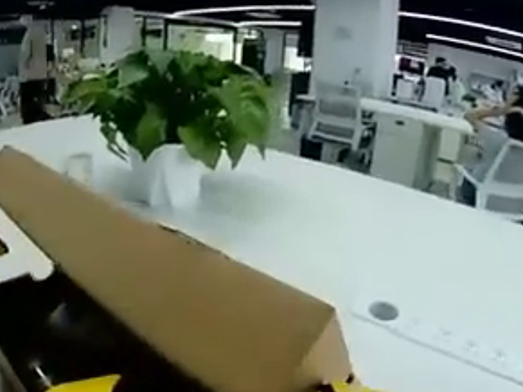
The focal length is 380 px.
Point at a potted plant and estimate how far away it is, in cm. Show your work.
Location: (171, 108)
Edge pixels: (137, 51), (216, 165)
Size in the image = √((216 - 137)² + (165 - 51)²) = 139 px
Real size ≈ 24.1 cm
Depth = focal length · real size / size in the image = 380 · 24.1 / 139 = 65.9 cm
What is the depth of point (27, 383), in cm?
21.3
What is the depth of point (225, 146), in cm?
68.9
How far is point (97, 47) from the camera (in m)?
5.813
